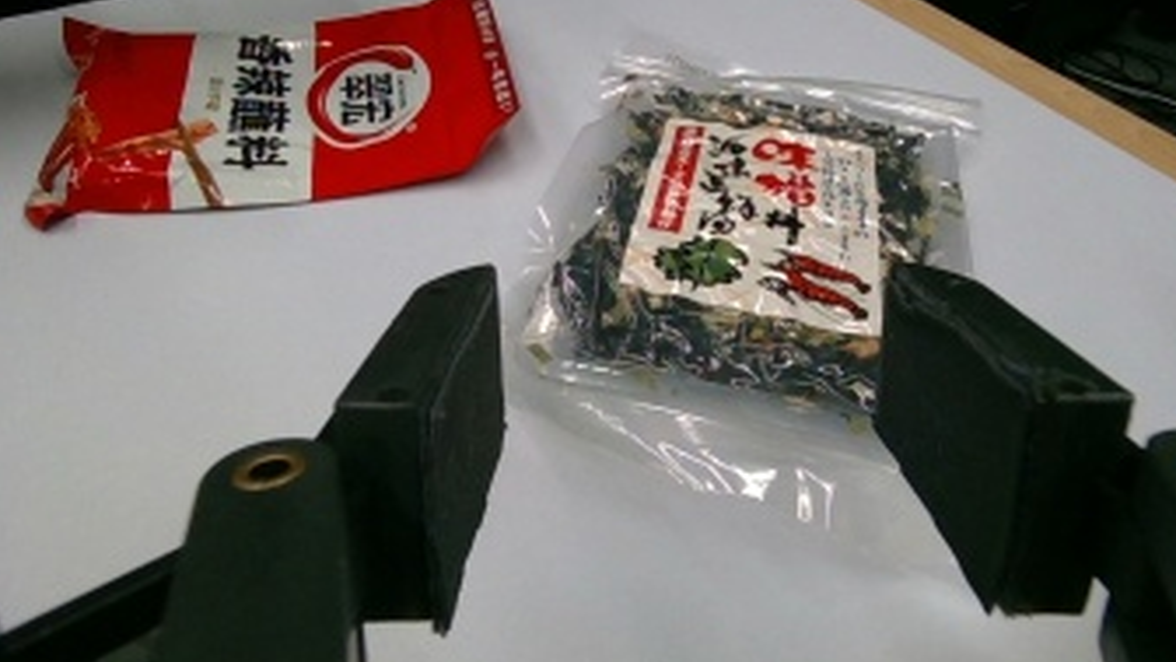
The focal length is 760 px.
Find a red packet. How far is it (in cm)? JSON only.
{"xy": [351, 106], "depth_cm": 38.7}
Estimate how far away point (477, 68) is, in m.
0.39
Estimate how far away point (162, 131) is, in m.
0.34
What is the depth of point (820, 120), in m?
0.37
